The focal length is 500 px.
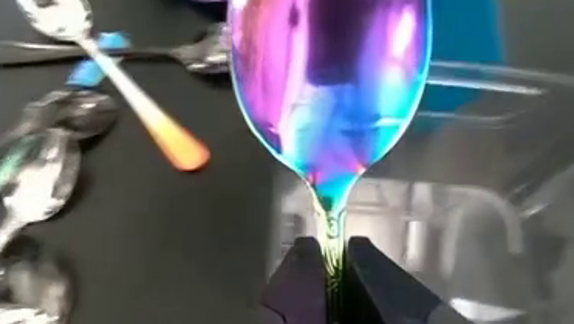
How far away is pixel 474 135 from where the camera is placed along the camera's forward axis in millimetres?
311

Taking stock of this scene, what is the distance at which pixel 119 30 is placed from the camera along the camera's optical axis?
33.1cm

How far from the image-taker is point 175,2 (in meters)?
0.345

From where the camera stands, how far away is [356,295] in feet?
0.270

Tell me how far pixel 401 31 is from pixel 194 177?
21.5 centimetres

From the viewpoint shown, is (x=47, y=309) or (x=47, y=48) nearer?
(x=47, y=309)

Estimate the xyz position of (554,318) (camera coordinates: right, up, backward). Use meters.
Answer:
(0.155, -0.090, -0.286)

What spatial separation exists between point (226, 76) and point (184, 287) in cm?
13.6

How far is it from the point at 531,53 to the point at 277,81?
0.322 meters

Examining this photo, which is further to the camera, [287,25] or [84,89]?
[84,89]

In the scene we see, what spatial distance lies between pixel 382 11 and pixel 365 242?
0.046 meters

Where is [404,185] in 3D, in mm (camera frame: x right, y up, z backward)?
(72, -14, -308)

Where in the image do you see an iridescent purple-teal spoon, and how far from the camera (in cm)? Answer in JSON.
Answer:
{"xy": [328, 36], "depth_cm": 9.5}

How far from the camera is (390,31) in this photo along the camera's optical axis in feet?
0.311

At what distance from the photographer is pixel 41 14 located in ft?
1.025

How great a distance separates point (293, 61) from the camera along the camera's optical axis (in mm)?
97

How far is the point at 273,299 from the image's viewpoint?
7.6cm

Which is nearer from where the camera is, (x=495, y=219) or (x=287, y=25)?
(x=287, y=25)
